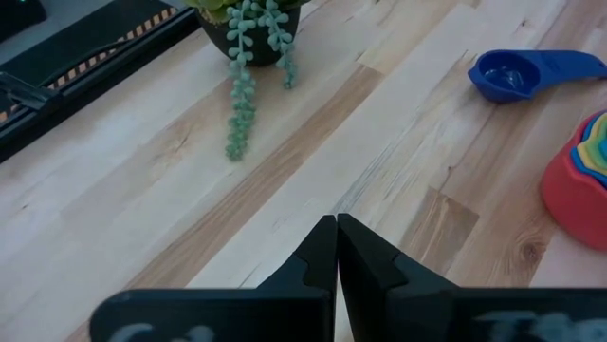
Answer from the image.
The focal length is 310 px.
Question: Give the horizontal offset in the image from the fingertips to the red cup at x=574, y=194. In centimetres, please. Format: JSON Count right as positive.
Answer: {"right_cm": 15.2}

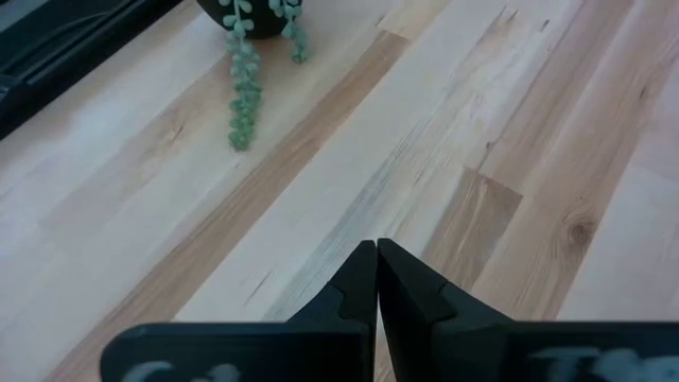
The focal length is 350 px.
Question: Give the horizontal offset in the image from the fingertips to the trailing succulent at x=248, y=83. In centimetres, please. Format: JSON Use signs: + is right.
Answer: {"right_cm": -8.4}

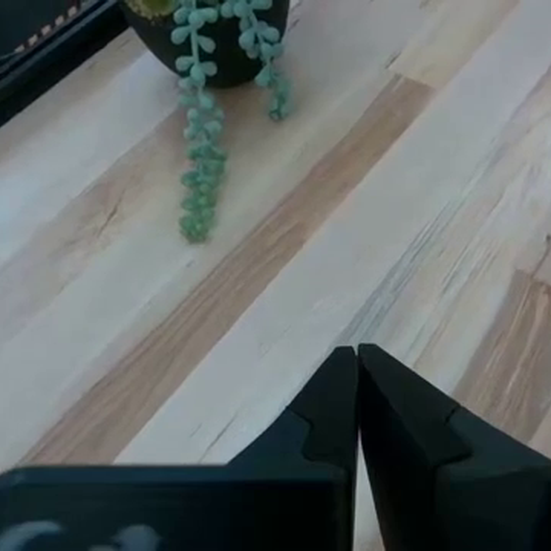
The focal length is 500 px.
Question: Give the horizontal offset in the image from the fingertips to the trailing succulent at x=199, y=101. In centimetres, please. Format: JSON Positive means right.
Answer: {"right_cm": -7.1}

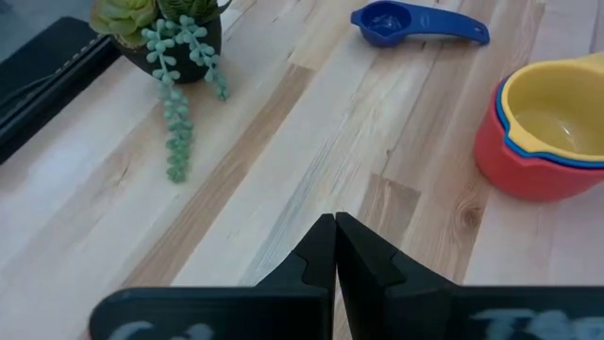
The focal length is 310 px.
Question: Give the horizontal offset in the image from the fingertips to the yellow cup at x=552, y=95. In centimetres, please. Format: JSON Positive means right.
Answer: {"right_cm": 16.5}

